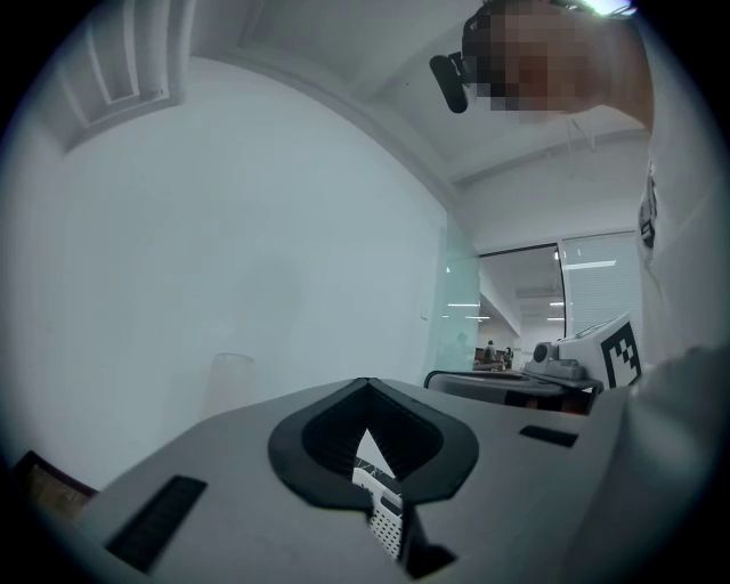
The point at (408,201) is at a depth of 46.1 inches.
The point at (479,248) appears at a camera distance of 68.4 inches.
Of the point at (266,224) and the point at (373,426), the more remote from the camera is the point at (266,224).
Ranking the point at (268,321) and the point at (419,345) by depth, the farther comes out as the point at (419,345).
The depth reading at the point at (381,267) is 37.5 inches.
